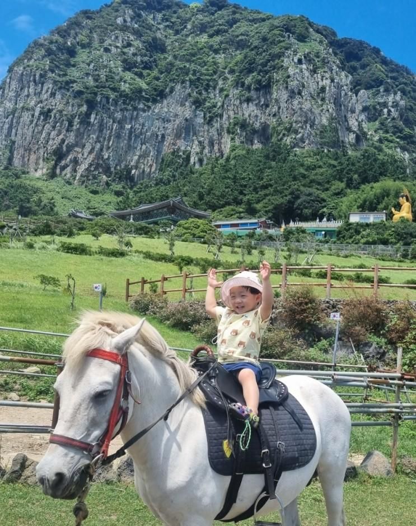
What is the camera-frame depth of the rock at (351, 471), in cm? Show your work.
Opposite edges: (351, 461), (347, 481)
Real size across the view ≈ 24.6 cm
Size in pixels = √((351 - 347)² + (481 - 461)²) = 20 px
Focal length ≈ 450 px
Distance = focal length · real size / size in pixels = 450 · 24.6 / 20 = 553.5 cm
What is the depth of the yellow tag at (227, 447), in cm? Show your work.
Opposite edges: (225, 439), (229, 457)
Real size across the view ≈ 8.8 cm
Size in pixels = √((229 - 225)² + (457 - 439)²) = 18 px
Distance = focal length · real size / size in pixels = 450 · 8.8 / 18 = 220.0 cm
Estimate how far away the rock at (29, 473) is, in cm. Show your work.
Opposite edges: (28, 457), (28, 485)
Real size across the view ≈ 27.0 cm
Size in pixels = 485 - 457 = 28 px
Distance = focal length · real size / size in pixels = 450 · 27.0 / 28 = 433.9 cm
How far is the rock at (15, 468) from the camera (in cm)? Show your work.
Opposite edges: (23, 453), (8, 483)
Real size across the view ≈ 32.0 cm
Size in pixels = √((23 - 8)² + (483 - 453)²) = 34 px
Distance = focal length · real size / size in pixels = 450 · 32.0 / 34 = 423.5 cm
